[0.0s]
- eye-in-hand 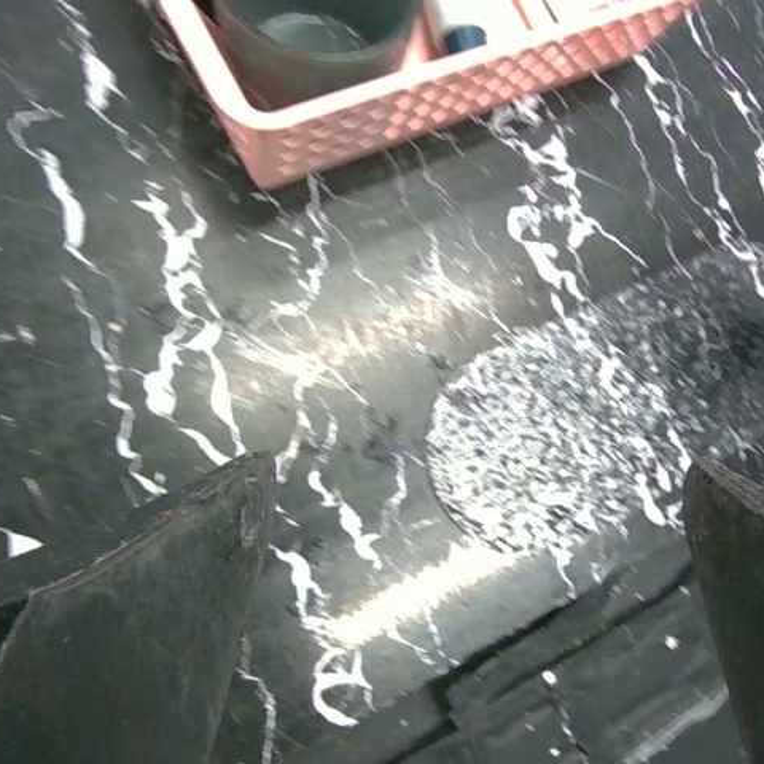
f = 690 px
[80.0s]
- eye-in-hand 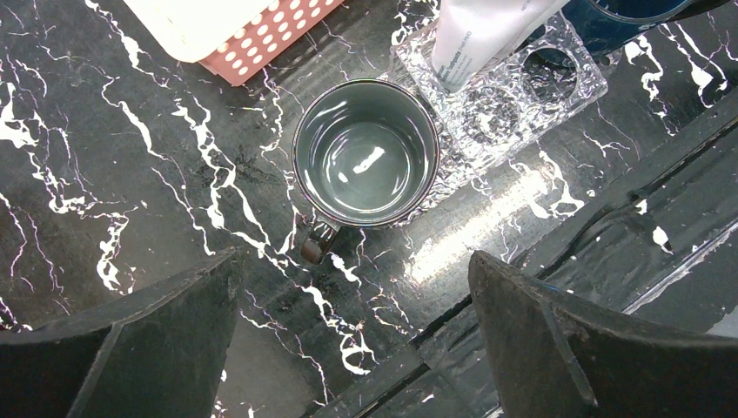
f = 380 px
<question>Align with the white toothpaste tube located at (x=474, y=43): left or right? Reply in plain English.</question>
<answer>Should be right.</answer>
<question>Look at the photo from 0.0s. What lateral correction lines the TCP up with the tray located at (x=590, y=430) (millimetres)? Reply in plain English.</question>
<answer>Probably 62 millimeters to the right.</answer>
